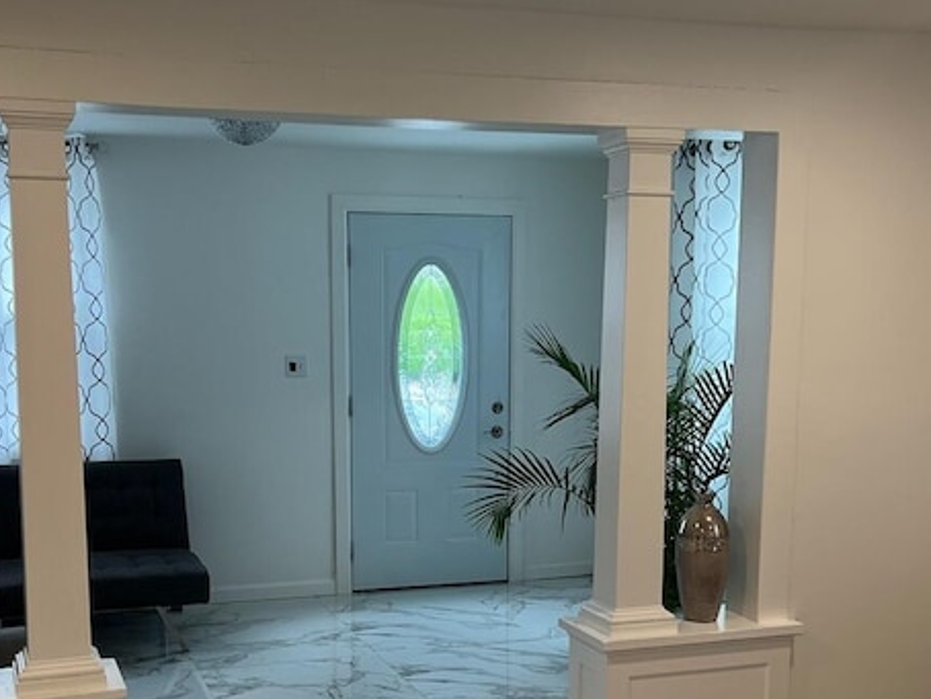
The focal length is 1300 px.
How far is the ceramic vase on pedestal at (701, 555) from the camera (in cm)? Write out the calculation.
Edges: (701, 490), (701, 624)
True size ≈ 39.4 cm
Size in the image = 624 - 490 = 134 px
Distance = focal length × true size / size in the image = 1300 × 39.4 / 134 = 382.2 cm
